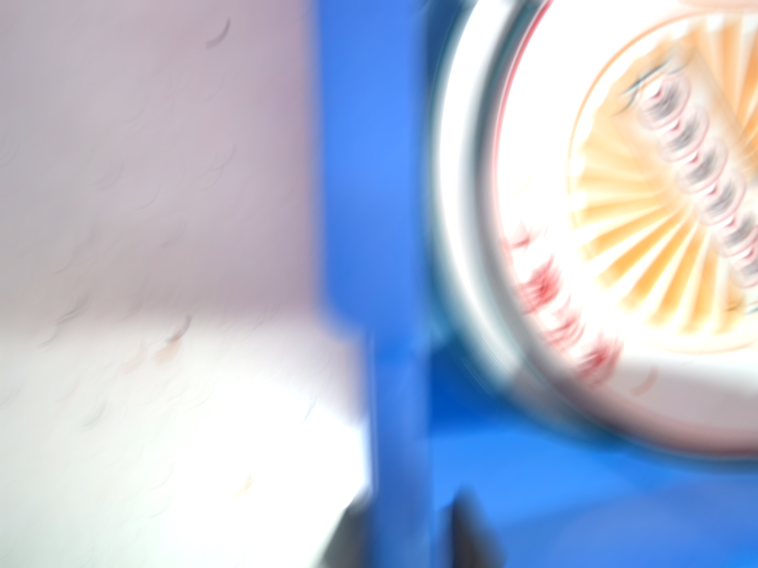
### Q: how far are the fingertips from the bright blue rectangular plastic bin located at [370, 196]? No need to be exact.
7 centimetres

